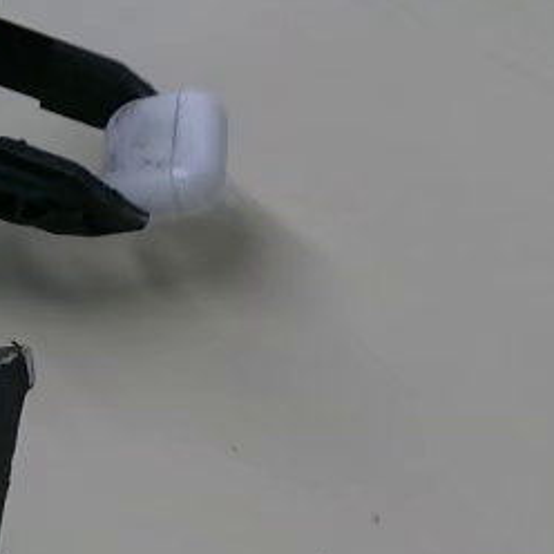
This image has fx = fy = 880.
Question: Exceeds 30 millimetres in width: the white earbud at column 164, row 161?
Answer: yes

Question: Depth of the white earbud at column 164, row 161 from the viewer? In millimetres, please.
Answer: 289

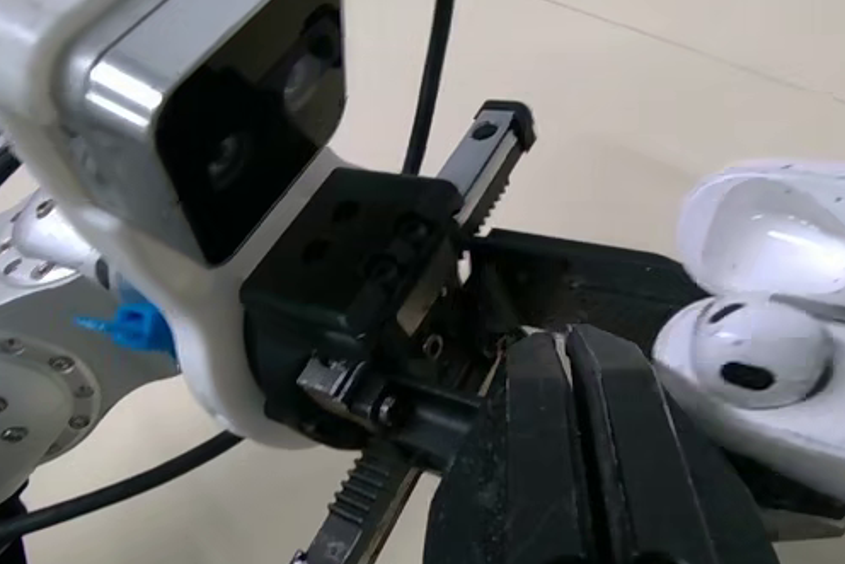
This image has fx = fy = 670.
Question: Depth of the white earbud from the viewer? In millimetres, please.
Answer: 82

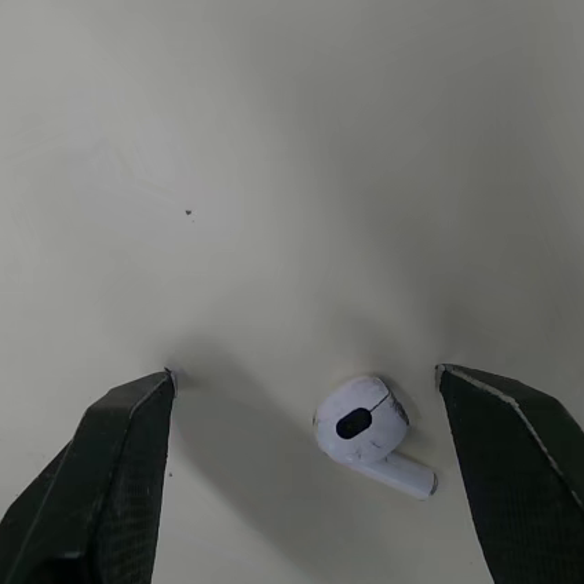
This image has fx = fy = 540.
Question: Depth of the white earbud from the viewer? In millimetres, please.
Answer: 101

